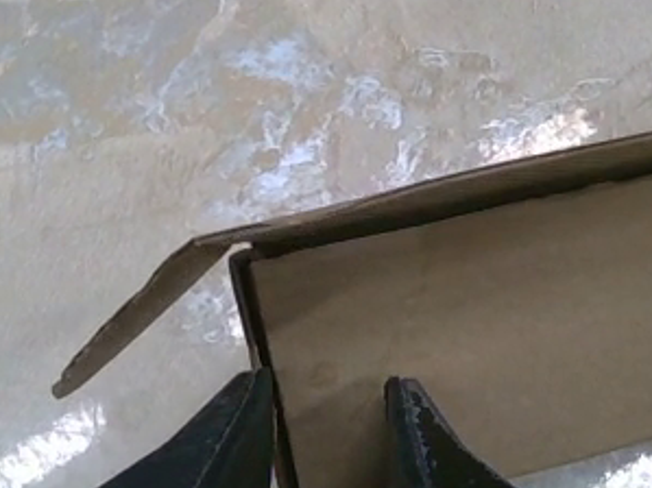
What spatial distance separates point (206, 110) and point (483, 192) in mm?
129

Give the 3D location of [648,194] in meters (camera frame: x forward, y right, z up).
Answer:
(0.155, 0.060, 0.009)

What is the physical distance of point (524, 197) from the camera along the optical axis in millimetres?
158

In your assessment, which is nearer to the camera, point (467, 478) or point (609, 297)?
point (467, 478)

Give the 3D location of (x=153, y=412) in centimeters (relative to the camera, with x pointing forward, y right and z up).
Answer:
(23.9, -4.8, -4.7)

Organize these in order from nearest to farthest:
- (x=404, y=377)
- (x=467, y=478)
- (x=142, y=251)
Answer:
(x=467, y=478), (x=404, y=377), (x=142, y=251)

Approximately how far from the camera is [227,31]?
0.865ft

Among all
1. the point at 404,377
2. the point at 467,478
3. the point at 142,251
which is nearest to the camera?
the point at 467,478

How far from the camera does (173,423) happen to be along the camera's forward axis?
23.8 cm

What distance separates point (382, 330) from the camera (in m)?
0.151

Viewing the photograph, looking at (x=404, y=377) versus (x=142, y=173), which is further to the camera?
(x=142, y=173)

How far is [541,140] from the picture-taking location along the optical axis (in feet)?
0.840

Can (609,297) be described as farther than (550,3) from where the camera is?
No

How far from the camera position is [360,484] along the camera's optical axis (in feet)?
0.493

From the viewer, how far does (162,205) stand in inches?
9.91

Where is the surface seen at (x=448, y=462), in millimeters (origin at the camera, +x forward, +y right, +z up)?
(102, 15, -27)

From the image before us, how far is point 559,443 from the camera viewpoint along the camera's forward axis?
0.496 ft

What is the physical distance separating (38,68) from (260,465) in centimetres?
17.3

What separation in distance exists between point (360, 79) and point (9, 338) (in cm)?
12.7

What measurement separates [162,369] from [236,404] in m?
0.117

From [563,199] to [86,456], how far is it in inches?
5.98

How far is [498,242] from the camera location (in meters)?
0.154

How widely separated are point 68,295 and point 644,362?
0.162 m
